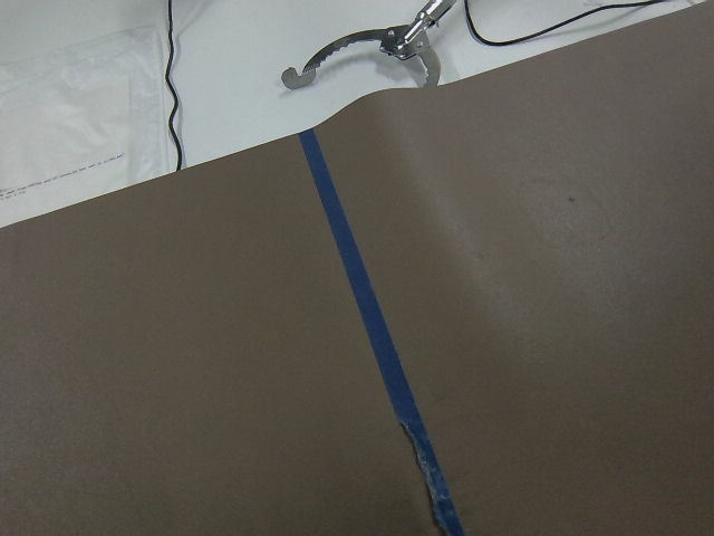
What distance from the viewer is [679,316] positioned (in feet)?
0.77

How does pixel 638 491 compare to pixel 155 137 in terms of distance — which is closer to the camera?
pixel 638 491

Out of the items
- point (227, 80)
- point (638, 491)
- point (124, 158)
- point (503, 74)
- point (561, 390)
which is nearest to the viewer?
point (638, 491)

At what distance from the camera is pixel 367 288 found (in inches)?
10.46

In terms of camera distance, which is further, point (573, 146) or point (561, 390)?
point (573, 146)

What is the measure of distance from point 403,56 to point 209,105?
20.3cm

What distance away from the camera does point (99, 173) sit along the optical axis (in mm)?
502

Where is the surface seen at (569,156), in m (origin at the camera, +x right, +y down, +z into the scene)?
(0.120, -0.065, 0.293)

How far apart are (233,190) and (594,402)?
0.23 metres

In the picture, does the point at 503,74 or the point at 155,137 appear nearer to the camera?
the point at 503,74

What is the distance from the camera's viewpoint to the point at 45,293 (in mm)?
296

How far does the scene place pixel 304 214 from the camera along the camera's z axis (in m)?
0.30

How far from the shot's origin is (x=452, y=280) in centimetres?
26.1

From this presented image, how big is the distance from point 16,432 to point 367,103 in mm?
266

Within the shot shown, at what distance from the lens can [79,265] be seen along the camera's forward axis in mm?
303

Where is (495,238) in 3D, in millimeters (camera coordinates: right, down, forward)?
(72, -17, 271)

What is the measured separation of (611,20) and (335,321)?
467 millimetres

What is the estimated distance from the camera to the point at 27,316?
0.948ft

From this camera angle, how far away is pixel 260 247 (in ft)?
0.95

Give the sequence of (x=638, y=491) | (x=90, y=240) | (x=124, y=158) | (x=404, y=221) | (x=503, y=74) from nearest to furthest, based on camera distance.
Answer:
(x=638, y=491) → (x=404, y=221) → (x=90, y=240) → (x=503, y=74) → (x=124, y=158)

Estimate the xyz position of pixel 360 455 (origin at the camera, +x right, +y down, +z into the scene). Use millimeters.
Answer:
(1, 79, 222)

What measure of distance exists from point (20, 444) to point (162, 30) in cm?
52.6

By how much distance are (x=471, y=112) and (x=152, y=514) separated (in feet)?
0.91
